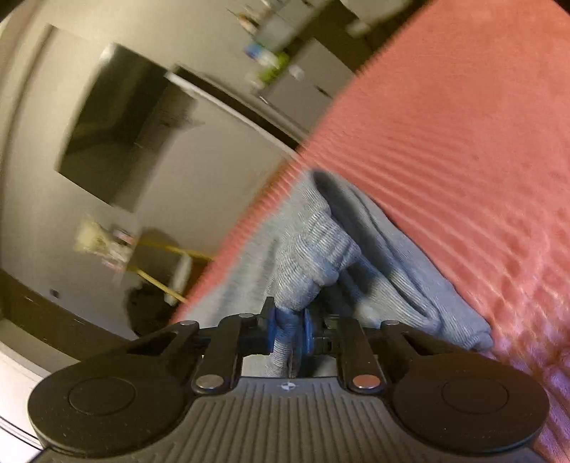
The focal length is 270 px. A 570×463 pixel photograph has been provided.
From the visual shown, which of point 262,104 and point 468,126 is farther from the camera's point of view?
point 262,104

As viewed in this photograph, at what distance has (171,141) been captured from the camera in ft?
5.552

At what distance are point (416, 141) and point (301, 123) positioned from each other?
125.4cm

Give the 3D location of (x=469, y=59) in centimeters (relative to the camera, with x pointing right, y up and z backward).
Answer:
(19.6, 20.1, -18.8)

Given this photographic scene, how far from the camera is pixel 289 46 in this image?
1222 mm

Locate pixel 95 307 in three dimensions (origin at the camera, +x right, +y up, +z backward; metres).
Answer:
(-2.041, -0.684, -2.161)

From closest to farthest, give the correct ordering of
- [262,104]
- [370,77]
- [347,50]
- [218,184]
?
[370,77]
[347,50]
[262,104]
[218,184]

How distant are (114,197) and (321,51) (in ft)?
5.739

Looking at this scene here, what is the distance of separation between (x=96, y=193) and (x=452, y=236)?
2.222 metres

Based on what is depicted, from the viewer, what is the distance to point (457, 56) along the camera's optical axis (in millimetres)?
205

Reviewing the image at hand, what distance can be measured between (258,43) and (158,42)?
0.688 meters

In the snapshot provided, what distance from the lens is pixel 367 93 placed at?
0.345m

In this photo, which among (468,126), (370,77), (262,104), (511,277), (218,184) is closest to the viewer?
(511,277)

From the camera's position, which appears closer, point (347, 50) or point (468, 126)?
point (468, 126)

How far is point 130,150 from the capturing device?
1567 mm

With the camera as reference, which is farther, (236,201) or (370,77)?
(236,201)

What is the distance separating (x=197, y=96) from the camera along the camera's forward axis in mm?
1572

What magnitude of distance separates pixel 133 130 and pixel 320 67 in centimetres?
130.3

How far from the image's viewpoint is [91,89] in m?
1.240

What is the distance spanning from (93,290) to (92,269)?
26.9 centimetres

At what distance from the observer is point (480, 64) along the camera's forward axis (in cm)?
17.4

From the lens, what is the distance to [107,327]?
2.308 meters

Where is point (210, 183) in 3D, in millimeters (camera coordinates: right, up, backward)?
(-610, 450, -1919)
